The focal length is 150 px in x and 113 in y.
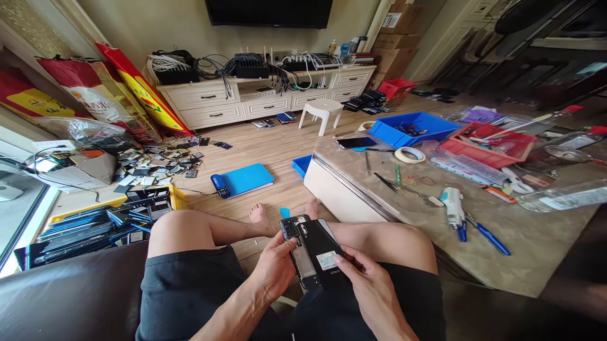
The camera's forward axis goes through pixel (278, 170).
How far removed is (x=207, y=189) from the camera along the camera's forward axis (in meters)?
0.93

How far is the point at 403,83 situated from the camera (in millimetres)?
1852

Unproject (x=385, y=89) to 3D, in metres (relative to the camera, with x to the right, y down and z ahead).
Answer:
(1.200, -1.203, 1.657)

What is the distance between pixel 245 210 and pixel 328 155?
0.58 meters

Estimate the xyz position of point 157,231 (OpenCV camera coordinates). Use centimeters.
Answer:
(-28.0, 18.5, 34.2)

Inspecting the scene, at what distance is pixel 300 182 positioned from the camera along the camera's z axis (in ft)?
3.21

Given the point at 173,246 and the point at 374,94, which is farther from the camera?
the point at 374,94

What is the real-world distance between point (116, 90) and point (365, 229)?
5.145ft

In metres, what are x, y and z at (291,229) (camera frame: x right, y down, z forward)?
(0.029, 0.177, 0.336)

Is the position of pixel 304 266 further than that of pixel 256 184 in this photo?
No

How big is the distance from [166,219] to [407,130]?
106.5cm

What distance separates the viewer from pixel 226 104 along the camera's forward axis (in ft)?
4.00

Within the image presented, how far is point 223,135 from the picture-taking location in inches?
53.94

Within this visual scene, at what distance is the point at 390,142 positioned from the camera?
2.125 ft

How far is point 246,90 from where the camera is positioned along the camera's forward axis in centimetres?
132.8

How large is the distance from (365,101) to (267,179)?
70.26 inches

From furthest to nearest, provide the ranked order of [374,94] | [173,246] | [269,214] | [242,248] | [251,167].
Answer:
[374,94] → [251,167] → [269,214] → [242,248] → [173,246]

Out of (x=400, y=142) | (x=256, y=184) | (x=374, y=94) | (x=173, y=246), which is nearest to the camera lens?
(x=173, y=246)

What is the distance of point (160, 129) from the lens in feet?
4.74

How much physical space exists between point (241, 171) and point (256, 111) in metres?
0.84

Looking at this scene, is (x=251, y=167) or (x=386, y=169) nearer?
(x=386, y=169)

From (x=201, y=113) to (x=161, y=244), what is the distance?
128.8 cm

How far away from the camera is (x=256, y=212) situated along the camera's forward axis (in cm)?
77.9
